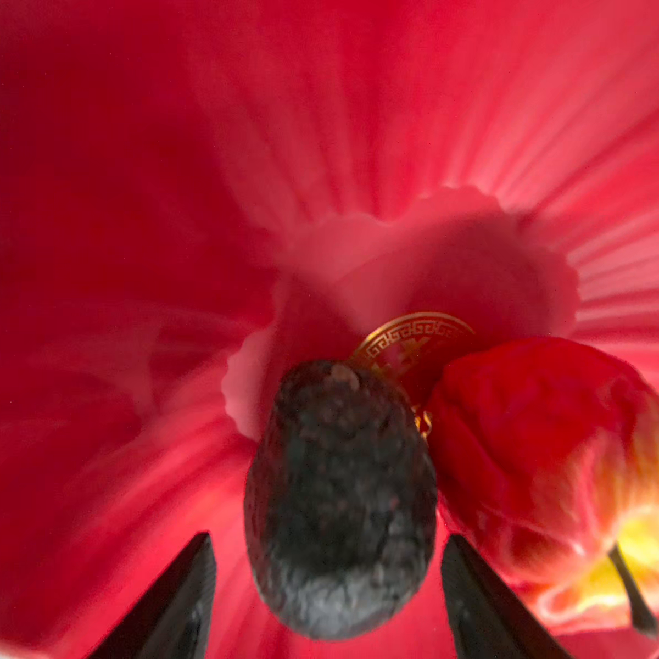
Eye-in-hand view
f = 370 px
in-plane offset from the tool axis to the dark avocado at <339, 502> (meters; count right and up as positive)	0.002, 0.015
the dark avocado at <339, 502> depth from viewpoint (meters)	0.089
